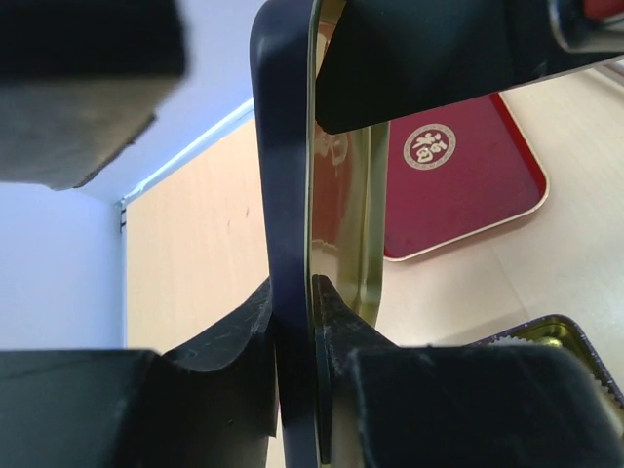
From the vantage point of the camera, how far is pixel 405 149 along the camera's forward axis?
16.71 inches

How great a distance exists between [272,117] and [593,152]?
14.03 inches

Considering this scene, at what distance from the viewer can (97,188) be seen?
67.5 cm

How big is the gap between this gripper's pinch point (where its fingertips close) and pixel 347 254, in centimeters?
7.2

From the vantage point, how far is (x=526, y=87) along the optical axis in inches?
14.88

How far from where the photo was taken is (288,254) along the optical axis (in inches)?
3.54

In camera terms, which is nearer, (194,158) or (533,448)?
(533,448)

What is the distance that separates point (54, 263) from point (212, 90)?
1.158ft

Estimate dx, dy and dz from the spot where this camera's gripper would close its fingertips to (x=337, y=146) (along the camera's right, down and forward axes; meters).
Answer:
(0.016, -0.058, 0.023)

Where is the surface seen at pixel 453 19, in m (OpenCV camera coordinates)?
(0.031, -0.048, 0.083)

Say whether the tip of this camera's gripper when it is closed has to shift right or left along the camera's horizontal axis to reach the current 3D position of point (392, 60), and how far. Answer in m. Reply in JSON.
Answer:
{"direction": "right", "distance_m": 0.026}

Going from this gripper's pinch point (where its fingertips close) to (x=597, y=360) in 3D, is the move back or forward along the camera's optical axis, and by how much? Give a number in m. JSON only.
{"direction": "forward", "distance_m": 0.108}

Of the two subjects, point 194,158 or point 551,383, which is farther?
point 194,158

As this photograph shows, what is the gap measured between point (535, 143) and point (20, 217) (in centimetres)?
67.6

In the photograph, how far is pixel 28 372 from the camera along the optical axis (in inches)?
1.27

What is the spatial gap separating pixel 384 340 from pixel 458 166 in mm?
343

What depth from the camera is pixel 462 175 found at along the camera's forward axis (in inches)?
15.00

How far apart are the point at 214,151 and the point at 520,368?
0.61 metres

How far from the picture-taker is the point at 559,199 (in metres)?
0.33

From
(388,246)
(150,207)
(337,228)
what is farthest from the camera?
(150,207)

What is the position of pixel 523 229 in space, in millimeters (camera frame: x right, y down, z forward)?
(186, -9, 338)

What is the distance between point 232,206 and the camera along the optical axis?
0.54 meters

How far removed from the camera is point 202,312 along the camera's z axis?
0.50 meters

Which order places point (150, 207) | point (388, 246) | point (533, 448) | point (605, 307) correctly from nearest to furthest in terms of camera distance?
1. point (533, 448)
2. point (605, 307)
3. point (388, 246)
4. point (150, 207)

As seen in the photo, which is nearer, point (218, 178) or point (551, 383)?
point (551, 383)

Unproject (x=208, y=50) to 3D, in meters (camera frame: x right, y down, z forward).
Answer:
(-0.146, -0.259, 0.518)

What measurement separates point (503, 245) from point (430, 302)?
0.274ft
